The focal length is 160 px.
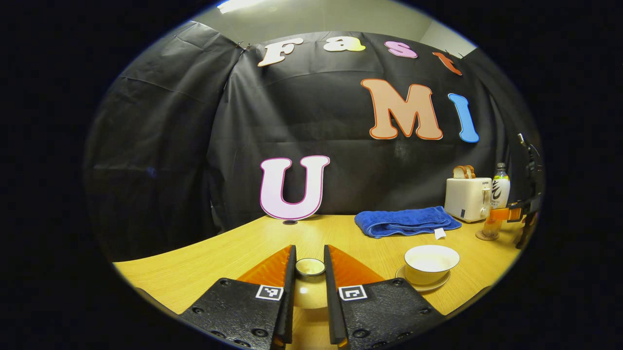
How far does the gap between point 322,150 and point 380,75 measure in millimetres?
508

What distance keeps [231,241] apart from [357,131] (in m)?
0.599

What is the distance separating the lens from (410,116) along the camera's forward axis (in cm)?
50.8

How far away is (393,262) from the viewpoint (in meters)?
0.223

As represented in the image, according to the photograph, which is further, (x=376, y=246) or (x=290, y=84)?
(x=290, y=84)

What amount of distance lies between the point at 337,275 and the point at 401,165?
1.909ft

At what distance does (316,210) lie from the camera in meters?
0.598

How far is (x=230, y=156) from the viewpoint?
27.99 inches

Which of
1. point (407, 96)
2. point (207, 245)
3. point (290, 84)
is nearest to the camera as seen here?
point (207, 245)

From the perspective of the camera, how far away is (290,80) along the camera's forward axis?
2.077 ft

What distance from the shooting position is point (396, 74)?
1.688 feet

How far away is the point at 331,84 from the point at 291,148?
15.03 inches

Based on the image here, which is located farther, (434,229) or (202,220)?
(202,220)

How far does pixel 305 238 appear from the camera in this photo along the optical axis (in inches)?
15.33

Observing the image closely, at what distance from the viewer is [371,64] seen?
54.3 centimetres

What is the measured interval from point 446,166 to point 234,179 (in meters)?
0.982

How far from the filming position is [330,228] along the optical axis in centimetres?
47.3

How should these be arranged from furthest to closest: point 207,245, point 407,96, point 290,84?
point 290,84 > point 407,96 > point 207,245

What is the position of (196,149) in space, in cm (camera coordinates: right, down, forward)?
(-62.7, -16.7, 64.7)

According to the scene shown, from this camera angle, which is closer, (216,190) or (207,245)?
(207,245)

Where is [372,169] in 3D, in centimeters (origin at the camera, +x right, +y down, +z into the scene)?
(22.6, -3.6, 57.5)

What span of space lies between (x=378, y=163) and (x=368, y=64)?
1.886ft

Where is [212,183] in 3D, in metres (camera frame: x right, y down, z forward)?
(-0.544, 0.039, 0.712)
